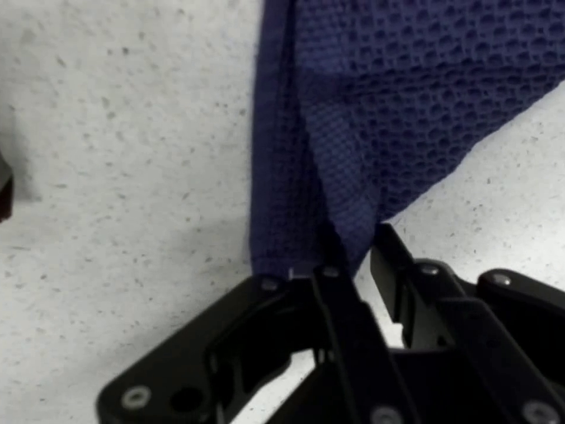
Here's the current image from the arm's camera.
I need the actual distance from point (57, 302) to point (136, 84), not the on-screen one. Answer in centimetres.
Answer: 9.2
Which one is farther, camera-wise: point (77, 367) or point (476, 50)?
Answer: point (77, 367)
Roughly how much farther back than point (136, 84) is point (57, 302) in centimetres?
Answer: 4.3
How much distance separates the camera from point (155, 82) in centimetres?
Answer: 11.8
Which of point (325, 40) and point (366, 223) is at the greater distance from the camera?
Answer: point (366, 223)
